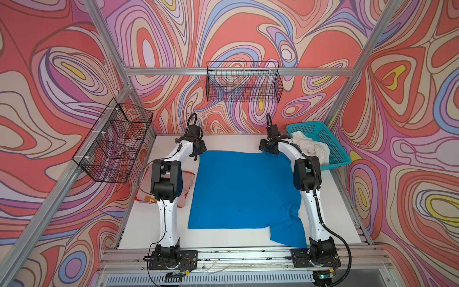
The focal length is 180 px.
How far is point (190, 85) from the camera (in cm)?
100.9
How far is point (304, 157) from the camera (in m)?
0.698
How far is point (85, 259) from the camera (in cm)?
66.6
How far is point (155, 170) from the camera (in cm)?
59.0
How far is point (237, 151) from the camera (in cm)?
114.7
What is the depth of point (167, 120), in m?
1.190
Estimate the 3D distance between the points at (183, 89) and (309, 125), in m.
0.849
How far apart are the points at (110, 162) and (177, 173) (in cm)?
39.1
